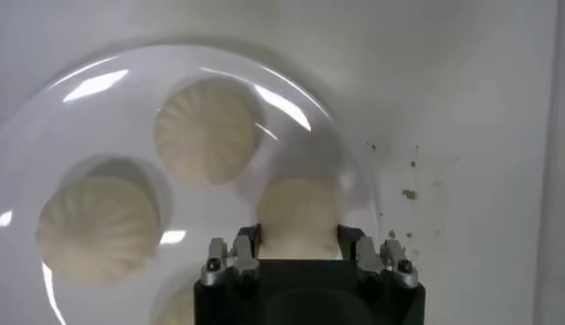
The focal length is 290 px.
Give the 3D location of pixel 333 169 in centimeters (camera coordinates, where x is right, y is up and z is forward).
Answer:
(4.2, -0.3, 25.8)

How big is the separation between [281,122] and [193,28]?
0.374 ft

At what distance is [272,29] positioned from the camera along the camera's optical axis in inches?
10.54

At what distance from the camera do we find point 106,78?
0.739 ft

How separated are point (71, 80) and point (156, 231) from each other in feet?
0.43

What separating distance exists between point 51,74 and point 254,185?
190 mm

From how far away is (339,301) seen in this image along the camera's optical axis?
13.1cm

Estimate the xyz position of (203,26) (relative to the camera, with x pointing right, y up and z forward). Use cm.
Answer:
(-7.3, 12.3, 25.9)

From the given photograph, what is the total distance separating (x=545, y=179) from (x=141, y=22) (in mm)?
423

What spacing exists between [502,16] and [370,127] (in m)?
0.19

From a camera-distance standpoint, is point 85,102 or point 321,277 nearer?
point 321,277

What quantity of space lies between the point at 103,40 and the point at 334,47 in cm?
20.2

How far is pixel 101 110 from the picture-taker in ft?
0.75

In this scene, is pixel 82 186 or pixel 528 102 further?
pixel 528 102

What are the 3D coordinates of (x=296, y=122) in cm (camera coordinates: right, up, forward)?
(0.9, 3.7, 25.2)

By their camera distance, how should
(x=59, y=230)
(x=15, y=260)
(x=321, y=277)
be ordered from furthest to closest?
(x=15, y=260) → (x=59, y=230) → (x=321, y=277)

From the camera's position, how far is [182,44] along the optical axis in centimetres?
23.1

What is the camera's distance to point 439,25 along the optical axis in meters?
0.29

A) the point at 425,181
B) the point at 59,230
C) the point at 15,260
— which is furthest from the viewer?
the point at 425,181

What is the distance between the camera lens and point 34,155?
0.717ft

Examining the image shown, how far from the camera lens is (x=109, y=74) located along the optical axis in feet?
0.74

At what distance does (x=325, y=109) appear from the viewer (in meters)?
0.25

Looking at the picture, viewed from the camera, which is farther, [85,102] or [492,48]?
[492,48]
